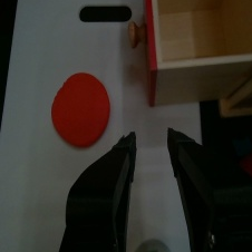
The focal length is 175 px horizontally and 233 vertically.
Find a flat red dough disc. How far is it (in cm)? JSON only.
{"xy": [82, 111], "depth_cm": 20.7}
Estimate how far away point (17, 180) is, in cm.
20.1
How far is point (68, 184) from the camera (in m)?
0.201
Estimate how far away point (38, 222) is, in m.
0.193
